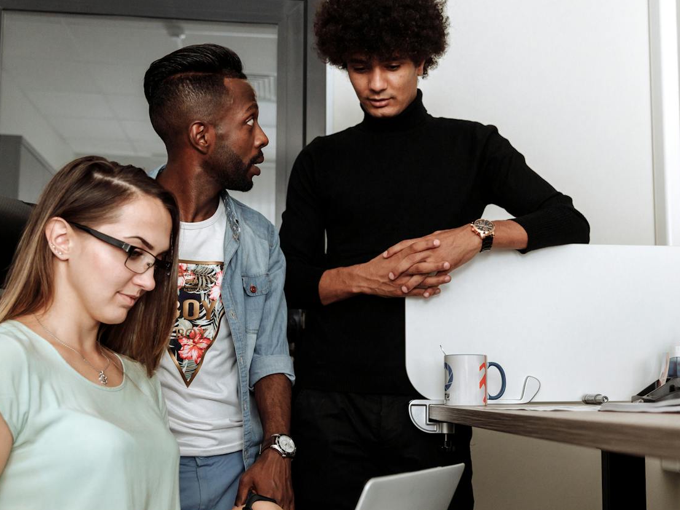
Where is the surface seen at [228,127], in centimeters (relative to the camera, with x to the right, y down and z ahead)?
(-27, -31, 208)

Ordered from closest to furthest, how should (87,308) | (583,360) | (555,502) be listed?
(87,308), (583,360), (555,502)

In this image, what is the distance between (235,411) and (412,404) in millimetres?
443

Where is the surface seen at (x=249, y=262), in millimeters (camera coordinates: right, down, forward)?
(-210, 18, 1980)

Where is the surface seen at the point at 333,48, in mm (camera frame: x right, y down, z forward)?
(-13, -481, 1994)

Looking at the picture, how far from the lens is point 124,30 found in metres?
2.69

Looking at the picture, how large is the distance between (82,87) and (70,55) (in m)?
0.12

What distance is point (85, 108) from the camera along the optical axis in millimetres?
2608

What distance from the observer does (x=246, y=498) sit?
149cm

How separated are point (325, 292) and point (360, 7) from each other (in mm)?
672

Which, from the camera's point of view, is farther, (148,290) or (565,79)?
(565,79)

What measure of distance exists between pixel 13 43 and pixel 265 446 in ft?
5.26

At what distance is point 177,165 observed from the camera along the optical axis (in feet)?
6.77

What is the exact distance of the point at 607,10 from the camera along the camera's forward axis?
276cm

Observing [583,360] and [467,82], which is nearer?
[583,360]

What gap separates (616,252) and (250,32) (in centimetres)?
146

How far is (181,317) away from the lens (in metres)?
1.90

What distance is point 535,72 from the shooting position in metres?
2.71

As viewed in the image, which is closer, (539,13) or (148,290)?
(148,290)

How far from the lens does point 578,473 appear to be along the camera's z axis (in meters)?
2.51

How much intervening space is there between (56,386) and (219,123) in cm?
110

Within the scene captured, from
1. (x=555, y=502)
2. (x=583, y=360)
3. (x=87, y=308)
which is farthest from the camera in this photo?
(x=555, y=502)

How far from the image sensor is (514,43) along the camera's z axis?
272 centimetres
